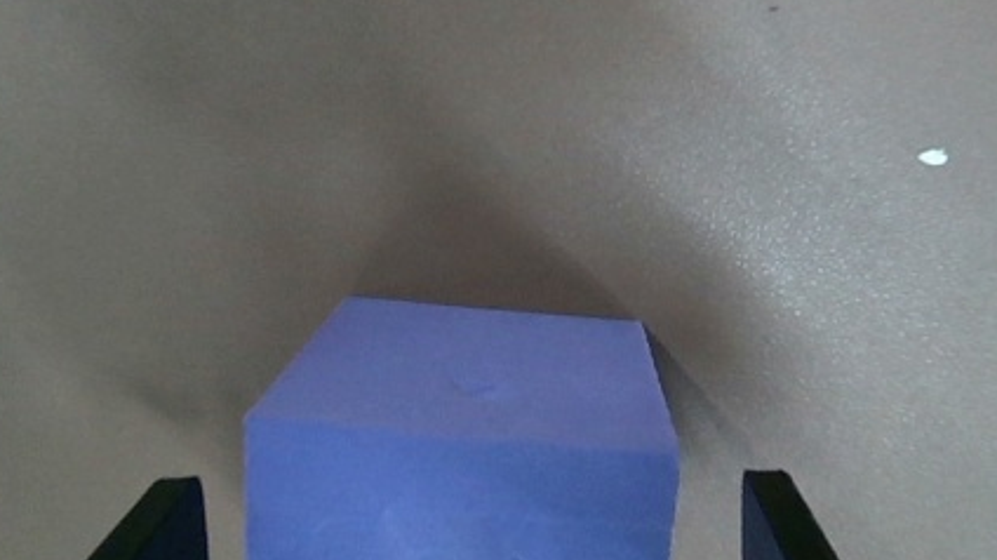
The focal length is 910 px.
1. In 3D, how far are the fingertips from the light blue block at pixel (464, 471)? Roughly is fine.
0.05 m.
